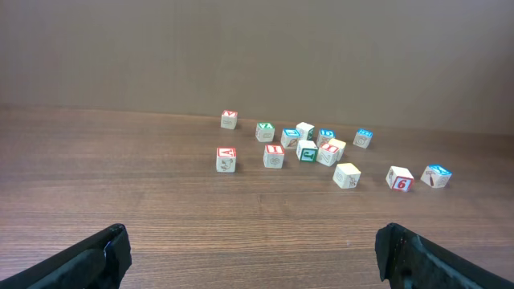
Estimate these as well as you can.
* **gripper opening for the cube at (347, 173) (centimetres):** 4
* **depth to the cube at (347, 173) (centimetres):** 42
